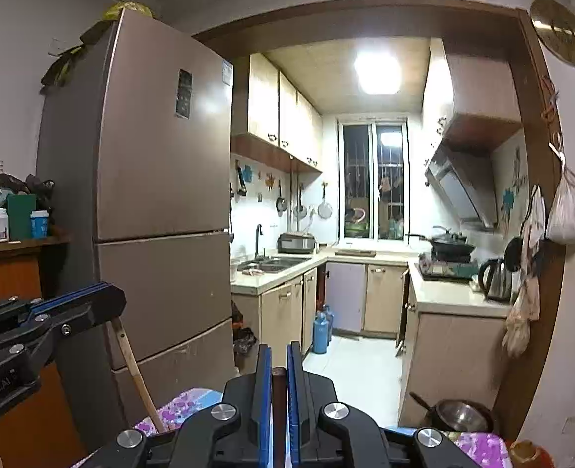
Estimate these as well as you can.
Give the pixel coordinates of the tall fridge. (159, 211)
